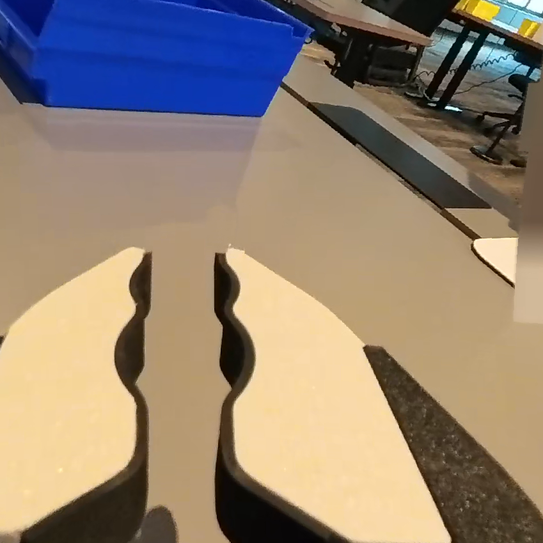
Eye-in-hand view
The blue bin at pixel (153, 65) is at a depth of 18.2 inches.
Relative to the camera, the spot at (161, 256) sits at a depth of 12.7 inches.
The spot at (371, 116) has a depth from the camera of 31.2 inches.
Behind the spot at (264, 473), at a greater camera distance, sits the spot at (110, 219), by 10.3 inches.
